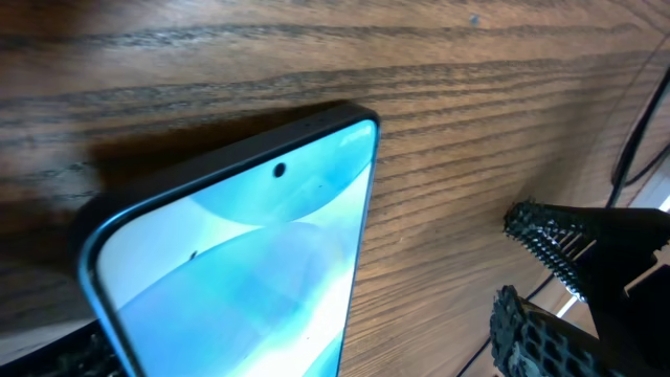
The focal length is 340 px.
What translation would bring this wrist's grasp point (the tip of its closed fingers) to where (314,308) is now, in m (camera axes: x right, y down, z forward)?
(-0.006, 0.007, 0.021)

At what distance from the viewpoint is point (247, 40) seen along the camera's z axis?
0.234ft

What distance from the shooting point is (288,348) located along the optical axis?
116mm

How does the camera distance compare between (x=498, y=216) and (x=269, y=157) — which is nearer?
(x=269, y=157)

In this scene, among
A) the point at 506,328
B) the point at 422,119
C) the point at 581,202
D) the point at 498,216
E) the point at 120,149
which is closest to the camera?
the point at 120,149

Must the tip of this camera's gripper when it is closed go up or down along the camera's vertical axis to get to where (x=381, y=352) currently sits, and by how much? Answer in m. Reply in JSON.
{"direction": "down", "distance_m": 0.068}

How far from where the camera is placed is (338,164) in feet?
0.289

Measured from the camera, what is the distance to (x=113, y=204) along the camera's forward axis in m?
0.059

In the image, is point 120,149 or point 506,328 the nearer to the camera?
point 120,149

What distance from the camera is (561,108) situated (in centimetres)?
16.6

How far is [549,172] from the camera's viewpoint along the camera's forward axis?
0.666 ft

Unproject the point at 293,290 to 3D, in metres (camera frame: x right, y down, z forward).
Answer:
(-0.013, 0.030, 0.101)

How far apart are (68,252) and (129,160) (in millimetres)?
26

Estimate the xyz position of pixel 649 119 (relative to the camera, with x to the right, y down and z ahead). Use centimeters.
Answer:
(21.7, -4.8, 23.3)

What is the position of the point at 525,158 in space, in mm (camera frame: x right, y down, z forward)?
(97, -16, 174)

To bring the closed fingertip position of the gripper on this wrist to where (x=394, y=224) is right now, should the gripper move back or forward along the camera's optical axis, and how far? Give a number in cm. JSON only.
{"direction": "forward", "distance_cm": 4.5}

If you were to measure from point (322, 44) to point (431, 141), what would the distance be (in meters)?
0.060

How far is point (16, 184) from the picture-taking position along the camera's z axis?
0.205 ft

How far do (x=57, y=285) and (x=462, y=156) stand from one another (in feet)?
0.450

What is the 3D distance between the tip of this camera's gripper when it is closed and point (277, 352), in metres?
0.032

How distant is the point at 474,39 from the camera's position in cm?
10.8

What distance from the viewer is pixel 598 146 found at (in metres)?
0.227

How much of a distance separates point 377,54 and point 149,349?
89 mm

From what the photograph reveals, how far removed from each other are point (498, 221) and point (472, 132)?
0.290 ft

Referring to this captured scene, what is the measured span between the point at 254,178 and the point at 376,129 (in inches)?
1.47

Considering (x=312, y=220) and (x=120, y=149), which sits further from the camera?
(x=312, y=220)

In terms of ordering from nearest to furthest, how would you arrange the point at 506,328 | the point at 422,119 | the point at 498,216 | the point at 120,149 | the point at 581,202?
1. the point at 120,149
2. the point at 506,328
3. the point at 422,119
4. the point at 498,216
5. the point at 581,202
